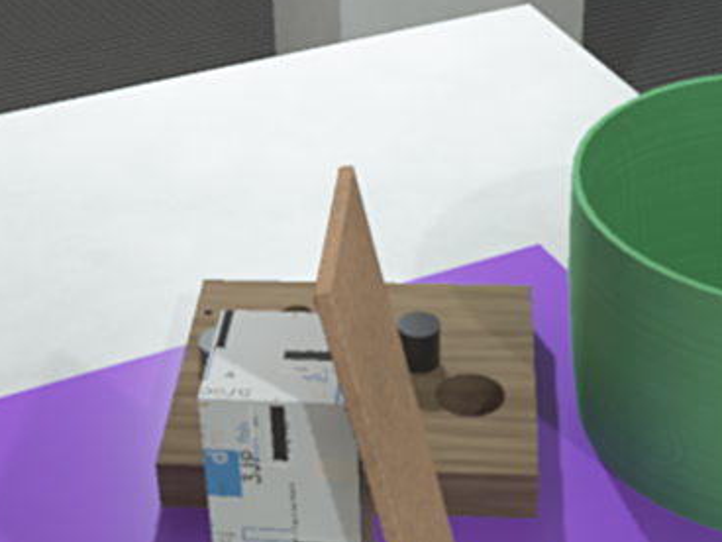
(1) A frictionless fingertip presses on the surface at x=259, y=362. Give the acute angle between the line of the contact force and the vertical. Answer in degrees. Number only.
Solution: 0
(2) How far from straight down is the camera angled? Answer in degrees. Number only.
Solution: 56
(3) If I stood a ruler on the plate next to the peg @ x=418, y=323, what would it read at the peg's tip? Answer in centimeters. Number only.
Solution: 2.2
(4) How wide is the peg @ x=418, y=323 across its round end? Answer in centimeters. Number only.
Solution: 2.1
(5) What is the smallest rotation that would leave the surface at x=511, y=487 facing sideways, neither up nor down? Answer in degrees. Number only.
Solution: 0
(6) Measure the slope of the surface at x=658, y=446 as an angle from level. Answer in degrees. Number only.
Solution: 84
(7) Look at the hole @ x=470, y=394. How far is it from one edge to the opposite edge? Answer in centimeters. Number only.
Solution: 3.3
